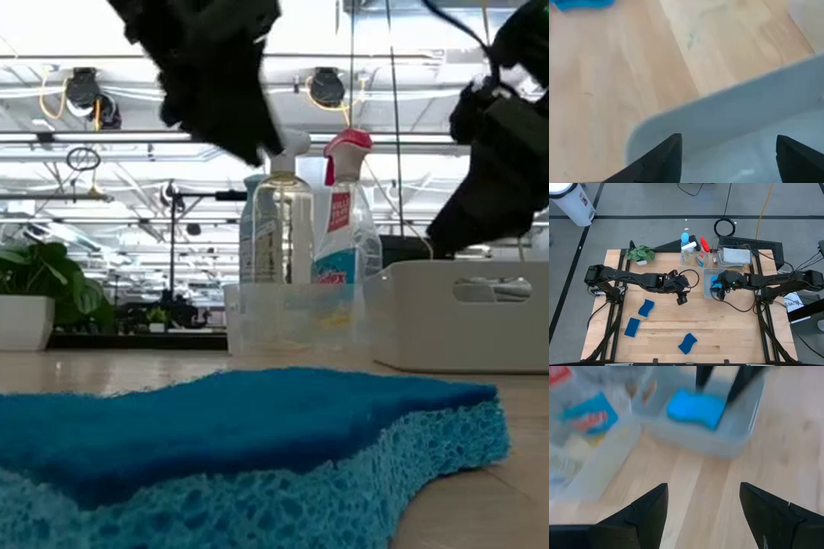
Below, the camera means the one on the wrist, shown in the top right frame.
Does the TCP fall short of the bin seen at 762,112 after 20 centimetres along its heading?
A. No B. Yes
A. No
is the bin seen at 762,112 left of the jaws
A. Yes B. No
B. No
